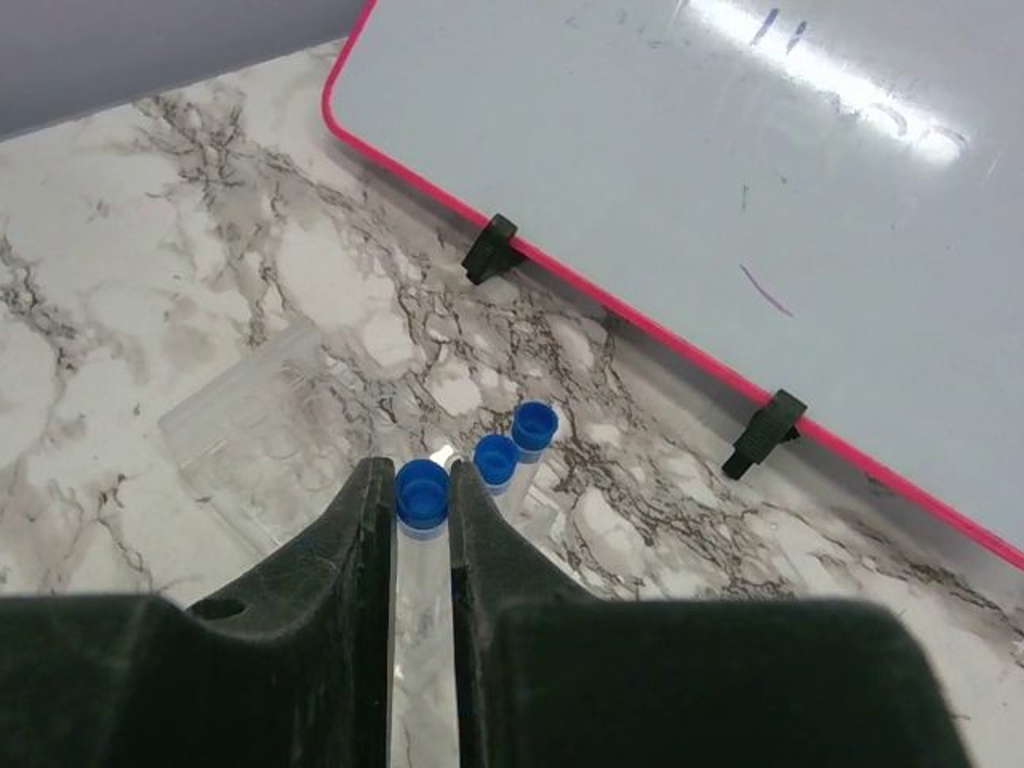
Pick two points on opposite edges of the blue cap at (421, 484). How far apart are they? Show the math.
Physical span ≈ 1.4 cm
Edge pixels: (421, 460), (421, 528)
Span in pixels = 528 - 460 = 68 px
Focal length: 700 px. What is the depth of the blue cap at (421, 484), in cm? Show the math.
Depth = focal length × physical span / span in pixels = 700 × 1.4 / 68 = 14.4 cm
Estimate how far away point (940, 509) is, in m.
0.260
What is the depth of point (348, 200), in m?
0.389
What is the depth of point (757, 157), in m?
0.292
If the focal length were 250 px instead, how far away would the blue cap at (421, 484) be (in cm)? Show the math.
Depth = focal length × physical span / span in pixels = 250 × 1.4 / 68 = 5.1 cm
